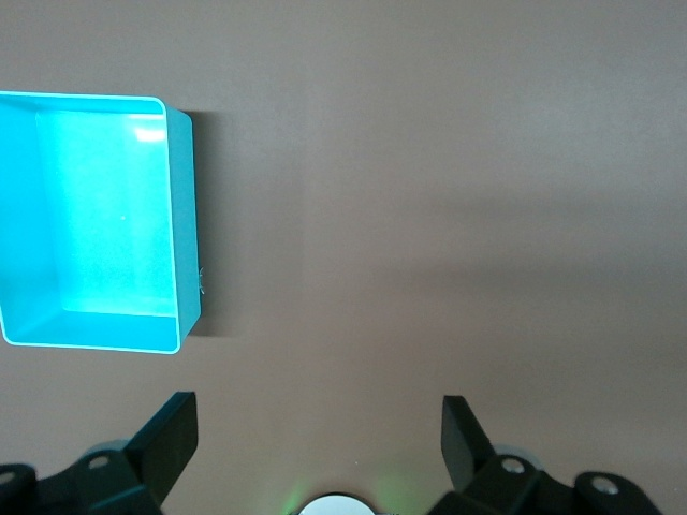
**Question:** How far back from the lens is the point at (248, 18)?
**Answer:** about 54.3 cm

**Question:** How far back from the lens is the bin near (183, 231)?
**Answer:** about 55.9 cm

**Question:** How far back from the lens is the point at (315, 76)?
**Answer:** about 55.8 cm

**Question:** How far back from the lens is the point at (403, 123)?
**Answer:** about 56.9 cm

